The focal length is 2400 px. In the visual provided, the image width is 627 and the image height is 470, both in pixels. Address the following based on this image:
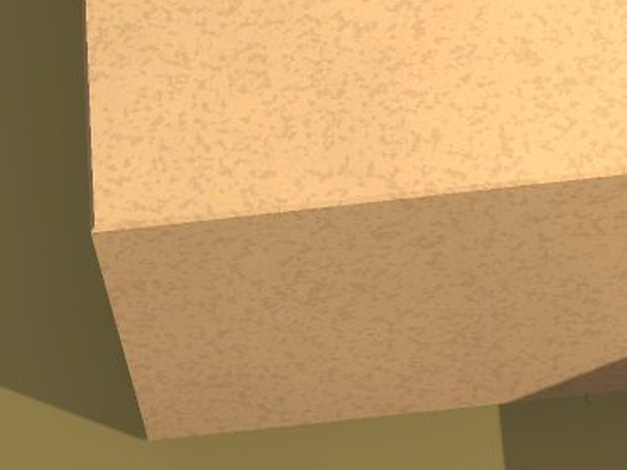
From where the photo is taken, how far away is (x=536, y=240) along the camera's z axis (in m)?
0.418

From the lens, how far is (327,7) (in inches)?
16.78

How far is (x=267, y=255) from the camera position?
0.415 m

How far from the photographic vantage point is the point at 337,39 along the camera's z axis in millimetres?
422

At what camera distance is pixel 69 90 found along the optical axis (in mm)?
517

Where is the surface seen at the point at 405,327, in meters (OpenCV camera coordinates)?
(0.017, 0.017, 0.440)

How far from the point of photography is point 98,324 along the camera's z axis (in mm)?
484

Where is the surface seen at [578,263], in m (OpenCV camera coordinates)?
(0.047, 0.005, 0.426)

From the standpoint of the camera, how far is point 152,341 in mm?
436

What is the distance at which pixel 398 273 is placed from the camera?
42.4 cm

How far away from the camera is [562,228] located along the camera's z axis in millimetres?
416
